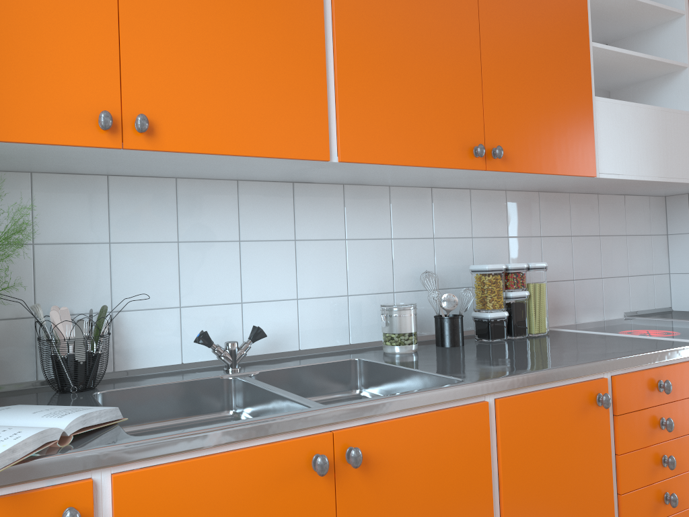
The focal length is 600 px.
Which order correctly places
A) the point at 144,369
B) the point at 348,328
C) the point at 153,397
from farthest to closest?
1. the point at 348,328
2. the point at 144,369
3. the point at 153,397

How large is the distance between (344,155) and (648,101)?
66.7 inches

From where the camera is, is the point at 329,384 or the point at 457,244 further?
the point at 457,244

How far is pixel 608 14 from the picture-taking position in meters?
2.37

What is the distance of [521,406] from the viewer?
1414 mm

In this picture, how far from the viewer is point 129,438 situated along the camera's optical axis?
1002 millimetres

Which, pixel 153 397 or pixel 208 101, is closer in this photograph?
pixel 208 101

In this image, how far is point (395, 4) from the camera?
167 centimetres

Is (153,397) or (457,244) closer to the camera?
(153,397)

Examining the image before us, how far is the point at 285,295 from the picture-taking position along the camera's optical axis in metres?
1.86

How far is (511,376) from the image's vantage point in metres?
1.41

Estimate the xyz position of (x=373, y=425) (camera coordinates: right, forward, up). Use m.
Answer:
(0.10, 1.21, -0.35)

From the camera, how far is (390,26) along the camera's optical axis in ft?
5.45

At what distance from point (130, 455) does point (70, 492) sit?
100 millimetres

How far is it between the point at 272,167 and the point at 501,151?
710mm

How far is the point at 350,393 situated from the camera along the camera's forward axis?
5.78ft

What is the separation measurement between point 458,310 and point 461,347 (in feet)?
1.01

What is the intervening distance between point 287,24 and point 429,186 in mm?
870

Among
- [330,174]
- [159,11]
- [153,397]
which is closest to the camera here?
[159,11]

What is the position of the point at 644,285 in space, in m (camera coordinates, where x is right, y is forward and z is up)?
(1.47, 2.76, -0.16)

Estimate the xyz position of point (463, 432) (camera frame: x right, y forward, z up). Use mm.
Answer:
(304, 1325, -401)

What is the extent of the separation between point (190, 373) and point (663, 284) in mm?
2324

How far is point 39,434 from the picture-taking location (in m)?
0.92
